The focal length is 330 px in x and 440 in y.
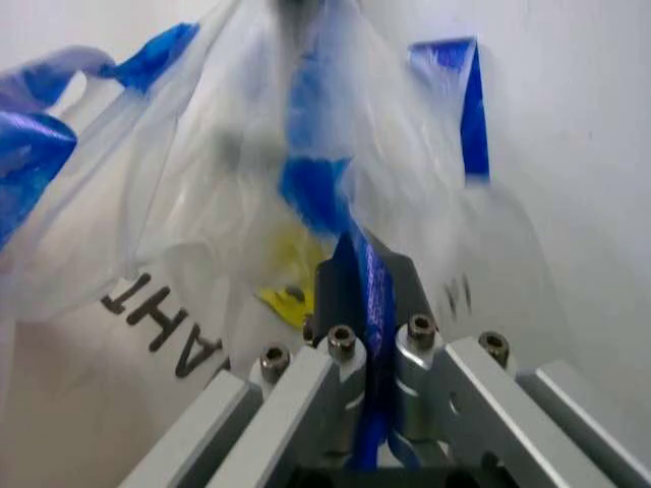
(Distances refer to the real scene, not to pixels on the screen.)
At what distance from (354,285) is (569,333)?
12.86 inches

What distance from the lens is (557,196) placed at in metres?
0.296

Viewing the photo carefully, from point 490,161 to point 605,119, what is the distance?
85mm

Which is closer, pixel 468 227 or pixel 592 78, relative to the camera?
pixel 592 78

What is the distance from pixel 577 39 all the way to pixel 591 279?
16.2 cm

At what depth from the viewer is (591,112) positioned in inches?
10.50

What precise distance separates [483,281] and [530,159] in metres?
0.102

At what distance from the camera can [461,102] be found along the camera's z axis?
0.945ft

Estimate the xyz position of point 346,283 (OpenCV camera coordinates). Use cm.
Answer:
(0.8, 1.0, 11.6)

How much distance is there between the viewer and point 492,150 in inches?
12.01

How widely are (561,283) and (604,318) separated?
0.046m

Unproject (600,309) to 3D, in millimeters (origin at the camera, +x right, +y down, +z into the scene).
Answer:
(265, 47, 313)

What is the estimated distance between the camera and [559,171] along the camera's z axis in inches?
11.37

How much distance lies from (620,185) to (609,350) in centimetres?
12.8

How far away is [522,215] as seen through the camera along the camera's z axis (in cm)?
31.3

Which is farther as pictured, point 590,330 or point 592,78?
point 590,330

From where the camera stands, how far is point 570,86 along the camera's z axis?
10.50 inches

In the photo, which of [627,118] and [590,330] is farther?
[590,330]

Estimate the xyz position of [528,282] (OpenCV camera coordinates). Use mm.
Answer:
(207, 29, 331)

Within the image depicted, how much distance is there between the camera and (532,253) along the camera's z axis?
32.1cm

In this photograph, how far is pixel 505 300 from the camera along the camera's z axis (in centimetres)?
34.5
